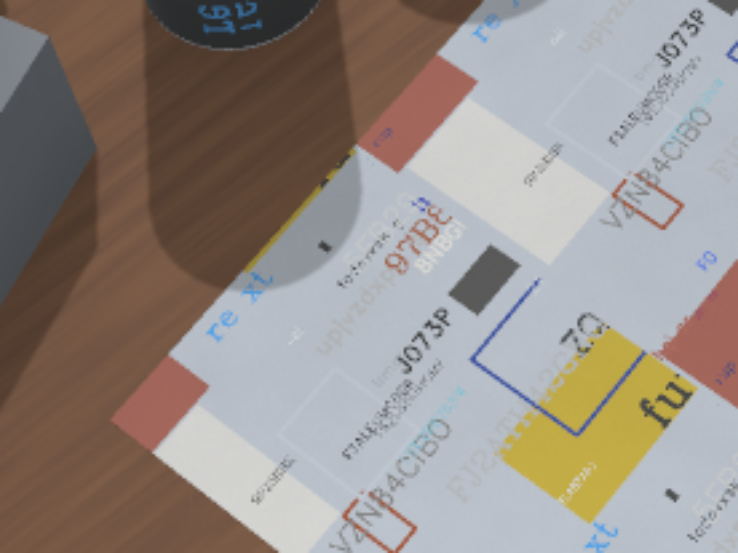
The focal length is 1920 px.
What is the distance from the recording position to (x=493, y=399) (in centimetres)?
48.0

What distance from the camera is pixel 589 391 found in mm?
479

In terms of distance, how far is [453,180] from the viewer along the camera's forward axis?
19.94 inches

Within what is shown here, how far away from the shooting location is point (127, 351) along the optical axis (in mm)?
493
